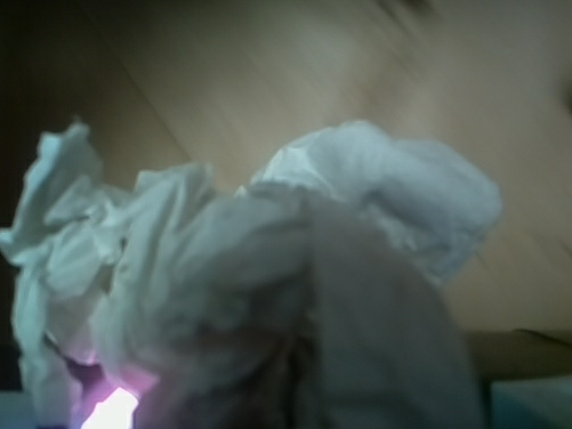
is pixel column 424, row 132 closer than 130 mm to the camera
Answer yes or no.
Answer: yes
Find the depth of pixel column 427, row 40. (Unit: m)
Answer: 0.080 m
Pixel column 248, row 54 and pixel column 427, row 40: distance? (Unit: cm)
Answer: 3.8 cm
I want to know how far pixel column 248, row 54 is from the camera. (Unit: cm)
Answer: 8.4 cm
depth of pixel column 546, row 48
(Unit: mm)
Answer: 79 mm
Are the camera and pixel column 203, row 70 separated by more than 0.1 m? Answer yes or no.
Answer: no
